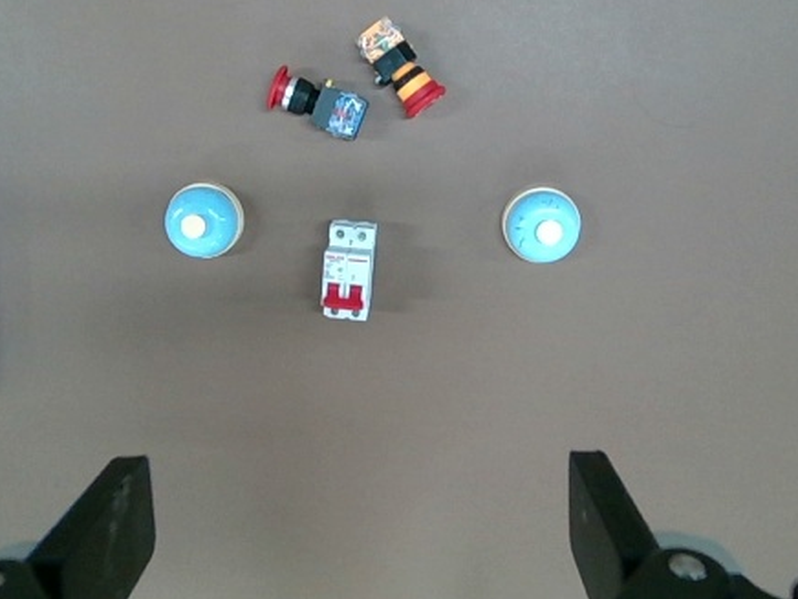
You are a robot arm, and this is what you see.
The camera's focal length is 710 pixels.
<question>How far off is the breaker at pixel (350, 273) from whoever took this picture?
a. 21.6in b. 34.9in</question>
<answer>a</answer>
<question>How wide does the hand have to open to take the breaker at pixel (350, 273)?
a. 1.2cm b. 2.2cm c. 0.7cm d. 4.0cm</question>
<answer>d</answer>
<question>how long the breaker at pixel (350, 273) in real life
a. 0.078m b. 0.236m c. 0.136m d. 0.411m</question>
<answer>a</answer>
